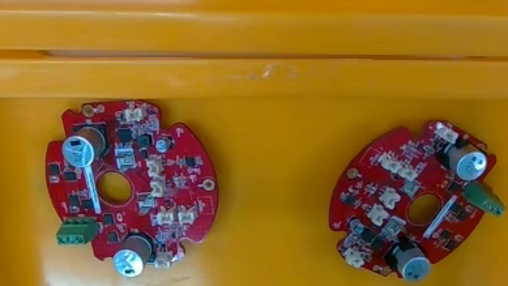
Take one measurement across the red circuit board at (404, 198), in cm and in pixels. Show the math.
Real span ≈ 7.6 cm
Opposite edges: (329, 217), (465, 183)
Apparent span = √((465 - 329)² + (217 - 183)²) = 140 px
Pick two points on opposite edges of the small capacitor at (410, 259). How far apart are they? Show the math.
Real span ≈ 1.7 cm
Opposite edges: (398, 272), (421, 249)
Apparent span = √((421 - 398)² + (272 - 249)²) = 33 px
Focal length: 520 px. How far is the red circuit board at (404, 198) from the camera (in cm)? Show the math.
Distance = focal length × real span / apparent span = 520 × 7.6 / 140 = 28.2 cm
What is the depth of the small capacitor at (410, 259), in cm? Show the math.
Distance = focal length × real span / apparent span = 520 × 1.7 / 33 = 26.8 cm
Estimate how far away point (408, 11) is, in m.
0.187
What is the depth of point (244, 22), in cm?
18.4
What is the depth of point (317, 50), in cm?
18.8
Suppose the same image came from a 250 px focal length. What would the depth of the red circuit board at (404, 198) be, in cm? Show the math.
Distance = focal length × real span / apparent span = 250 × 7.6 / 140 = 13.6 cm
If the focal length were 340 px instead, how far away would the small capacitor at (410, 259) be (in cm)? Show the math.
Distance = focal length × real span / apparent span = 340 × 1.7 / 33 = 17.5 cm
